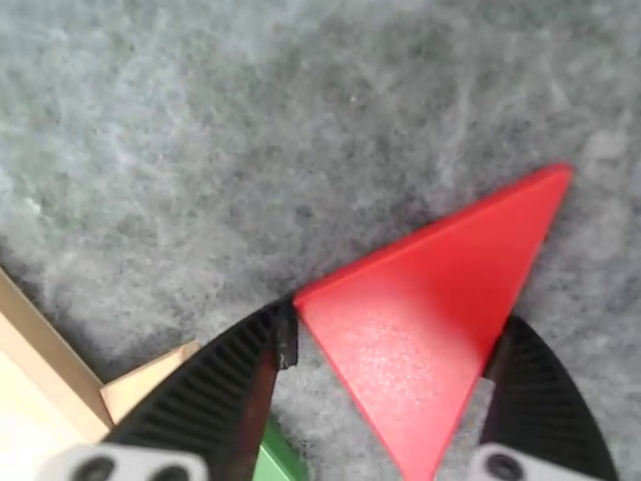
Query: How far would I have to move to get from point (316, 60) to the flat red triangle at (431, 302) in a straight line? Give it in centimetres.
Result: 6 cm
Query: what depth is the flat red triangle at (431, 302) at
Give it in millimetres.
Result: 104 mm
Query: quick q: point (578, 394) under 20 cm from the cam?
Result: yep
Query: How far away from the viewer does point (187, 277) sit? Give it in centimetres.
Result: 12 cm
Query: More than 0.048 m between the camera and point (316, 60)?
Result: yep
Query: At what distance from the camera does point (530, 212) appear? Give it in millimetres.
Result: 96 mm
